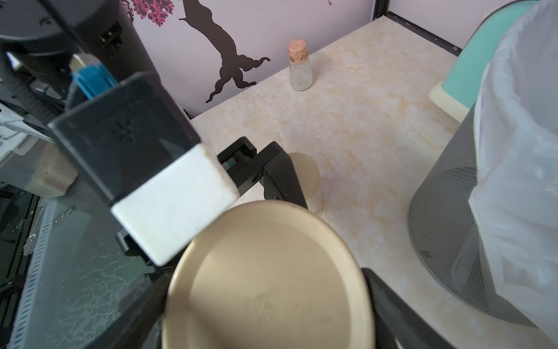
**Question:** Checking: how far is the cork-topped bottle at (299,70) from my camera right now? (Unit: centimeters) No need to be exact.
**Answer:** 54

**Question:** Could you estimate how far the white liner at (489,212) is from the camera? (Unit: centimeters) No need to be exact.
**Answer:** 15

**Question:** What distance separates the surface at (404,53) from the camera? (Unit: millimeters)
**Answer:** 563

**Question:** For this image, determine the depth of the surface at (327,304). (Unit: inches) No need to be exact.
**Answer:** 3

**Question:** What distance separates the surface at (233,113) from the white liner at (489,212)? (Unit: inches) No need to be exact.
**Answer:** 23

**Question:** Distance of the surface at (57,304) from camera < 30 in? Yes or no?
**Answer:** yes

